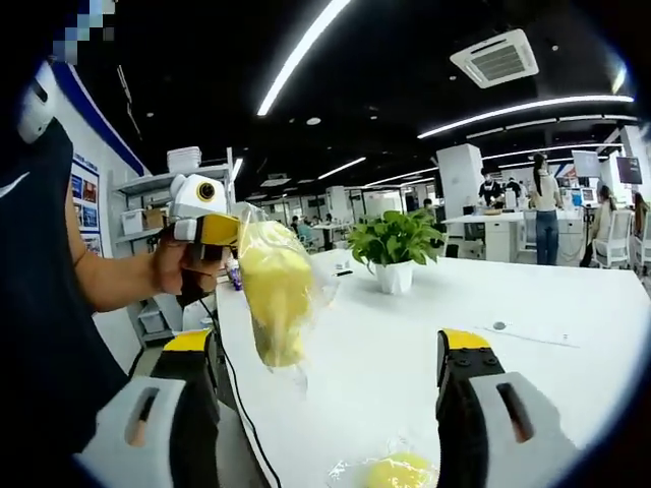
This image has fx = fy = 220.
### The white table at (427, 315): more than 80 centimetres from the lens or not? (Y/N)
N.

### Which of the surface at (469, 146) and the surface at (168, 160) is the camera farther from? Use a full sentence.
Measured from the camera, the farther of the surface at (469, 146) and the surface at (168, 160) is the surface at (469, 146).

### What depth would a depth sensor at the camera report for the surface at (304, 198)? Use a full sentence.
The scene depth at the surface at (304, 198) is 613 centimetres.

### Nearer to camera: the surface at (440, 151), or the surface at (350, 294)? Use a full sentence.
Comparing the surface at (440, 151) with the surface at (350, 294), the nearer to the camera is the surface at (350, 294).

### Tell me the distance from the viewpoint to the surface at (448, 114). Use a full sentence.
The surface at (448, 114) is at a depth of 288 centimetres.

